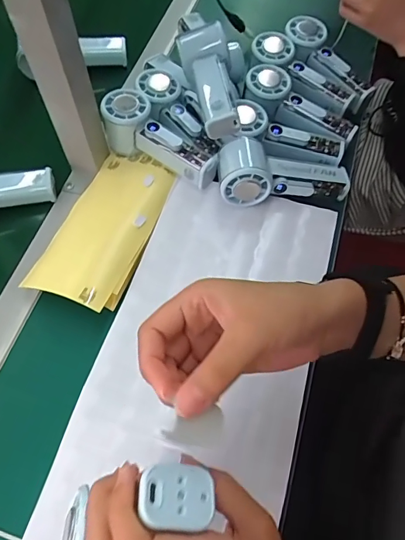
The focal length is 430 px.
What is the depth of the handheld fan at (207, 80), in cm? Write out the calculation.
Endpoints: (196, 28), (227, 135)
Real span ≈ 13.2 cm
Span in the image = sqrt((227 - 196)^2 + (135 - 28)^2) = 111 px
Depth = focal length * real span / span in the image = 430 * 13.2 / 111 = 51.1 cm
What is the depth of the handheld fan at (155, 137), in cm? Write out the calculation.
Endpoints: (101, 103), (211, 180)
Real span ≈ 16.3 cm
Span in the image = sqrt((211 - 101)^2 + (180 - 103)^2) = 134 px
Depth = focal length * real span / span in the image = 430 * 16.3 / 134 = 52.3 cm
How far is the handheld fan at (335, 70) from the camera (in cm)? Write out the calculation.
Endpoints: (293, 17), (361, 105)
Real span ≈ 15.4 cm
Span in the image = sqrt((361 - 293)^2 + (105 - 17)^2) = 111 px
Depth = focal length * real span / span in the image = 430 * 15.4 / 111 = 59.7 cm
